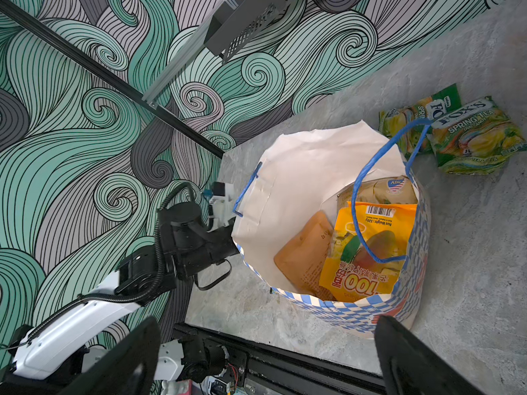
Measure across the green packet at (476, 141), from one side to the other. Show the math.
Physical size ≈ 12.8 cm
Edges: (460, 108), (491, 171)
Size in the image = √((491 − 460)² + (171 − 108)²) = 70 px
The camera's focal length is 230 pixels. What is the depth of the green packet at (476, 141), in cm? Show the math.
Distance = focal length × physical size / size in the image = 230 × 12.8 / 70 = 42.1 cm
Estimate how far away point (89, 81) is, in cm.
79.8
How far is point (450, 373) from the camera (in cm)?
6.3
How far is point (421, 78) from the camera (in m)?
0.565
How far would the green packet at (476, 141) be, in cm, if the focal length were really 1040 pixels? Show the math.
Distance = focal length × physical size / size in the image = 1040 × 12.8 / 70 = 190.2 cm
